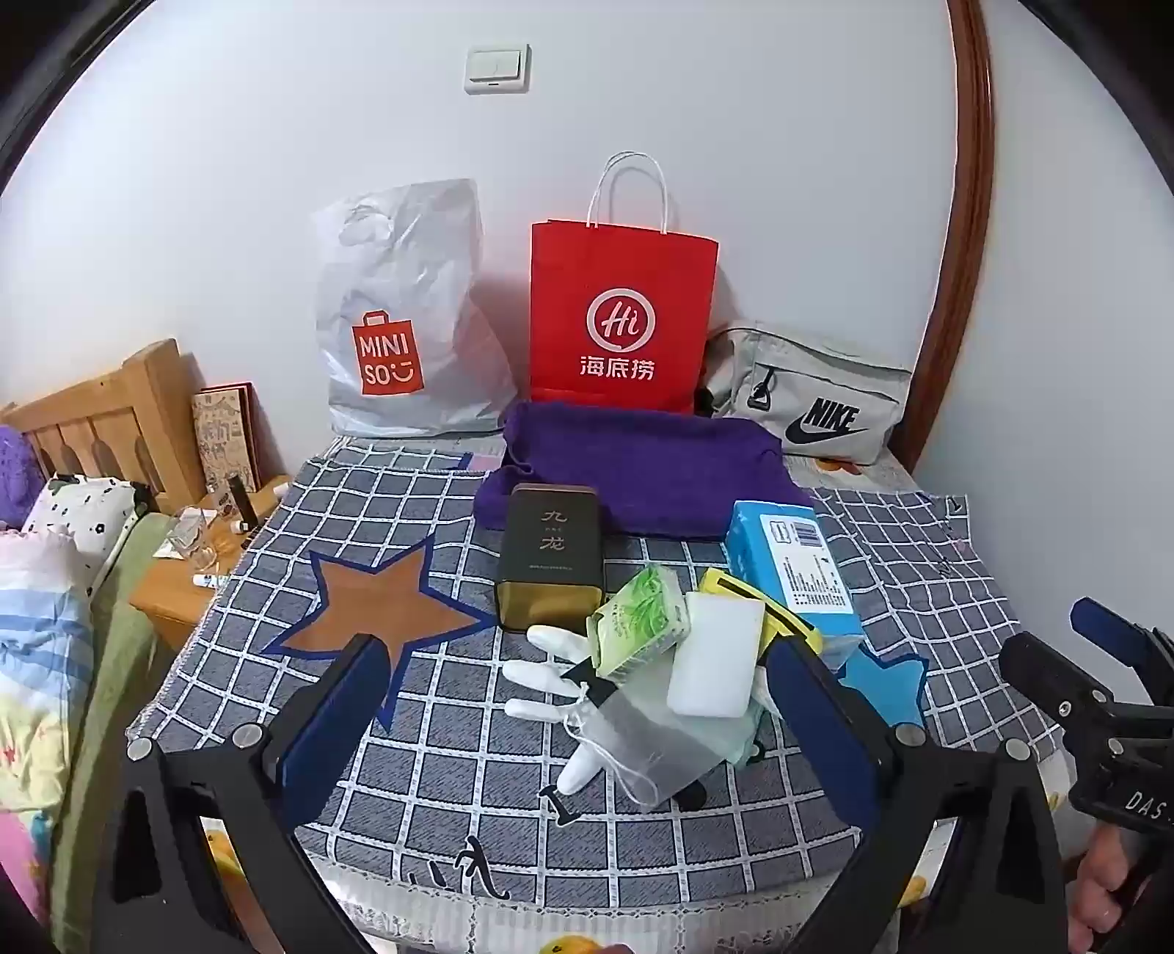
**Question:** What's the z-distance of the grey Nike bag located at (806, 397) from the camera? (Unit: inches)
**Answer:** 22.1

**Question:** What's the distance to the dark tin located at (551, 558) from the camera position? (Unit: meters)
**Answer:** 0.333

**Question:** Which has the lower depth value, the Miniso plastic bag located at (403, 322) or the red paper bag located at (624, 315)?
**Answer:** Miniso plastic bag

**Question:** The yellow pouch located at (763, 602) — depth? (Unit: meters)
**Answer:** 0.276

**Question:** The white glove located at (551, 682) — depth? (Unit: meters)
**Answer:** 0.301

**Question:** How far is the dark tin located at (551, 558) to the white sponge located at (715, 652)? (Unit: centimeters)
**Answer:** 13.7

